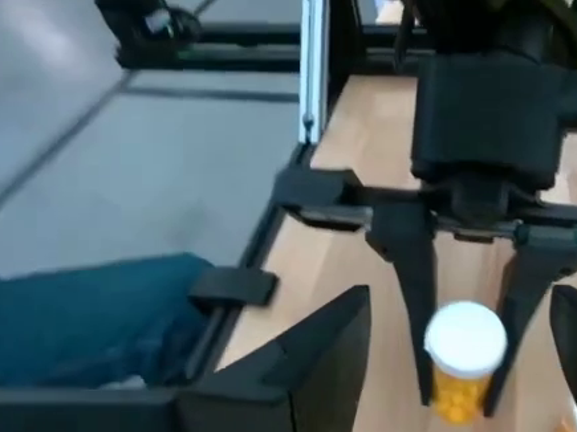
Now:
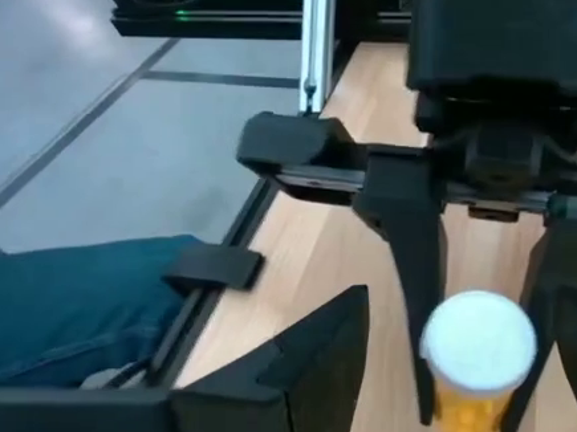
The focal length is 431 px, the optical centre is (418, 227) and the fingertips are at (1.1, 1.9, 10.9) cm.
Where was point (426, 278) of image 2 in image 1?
[423, 292]
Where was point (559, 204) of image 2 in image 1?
[523, 233]
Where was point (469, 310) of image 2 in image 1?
[457, 316]
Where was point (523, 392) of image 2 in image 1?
[498, 377]
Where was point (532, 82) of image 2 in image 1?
[497, 165]
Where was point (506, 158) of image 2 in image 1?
[482, 203]
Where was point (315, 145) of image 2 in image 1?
[335, 192]
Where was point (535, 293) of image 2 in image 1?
[506, 301]
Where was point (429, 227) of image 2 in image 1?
[424, 251]
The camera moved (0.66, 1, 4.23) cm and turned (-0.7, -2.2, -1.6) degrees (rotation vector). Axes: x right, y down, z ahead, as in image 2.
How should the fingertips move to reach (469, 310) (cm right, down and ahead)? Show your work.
In image 1: (457, 316)
Lens distortion: small
Without the rotation = (457, 316) rotated by (0.7, 2.2, 1.6) degrees = (471, 312)
Disparity in x = 471 − 469 = 2 px, too small to triangulate
Depth by eye ≈ 10.5 cm
Right of the camera = (x − centre x) × depth / focal length = (469 − 418) × 10.5 / 431 = 1.2 cm
Down from the camera = (y − centre y) × depth / focal length = (310 − 227) × 10.5 / 431 = 2.0 cm
Offset = (right, down, depth) − fingertips = (1.2, 2.0, 10.5) − (1.1, 1.9, 10.9) = (0.1, 0.1, -0.4) cm
Would closing now pinch that exact spot? yes
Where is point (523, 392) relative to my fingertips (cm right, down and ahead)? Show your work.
In image 1: (498, 377)
Lens distortion: small, but there's too little parallax to triangulate reliably
Depth by eye ≈ 13.7 cm
Right of the camera = (x − centre x) × depth / focal length = (523 − 418) × 13.7 / 431 = 3.3 cm
Down from the camera = (y − centre y) × depth / focal length = (392 − 227) × 13.7 / 431 = 5.2 cm
Offset = (right, down, depth) − fingertips = (3.3, 5.2, 13.7) − (1.1, 1.9, 10.9) = (2.2, 3.3, 2.8) cm
Would closing now pinch that exact spot? no
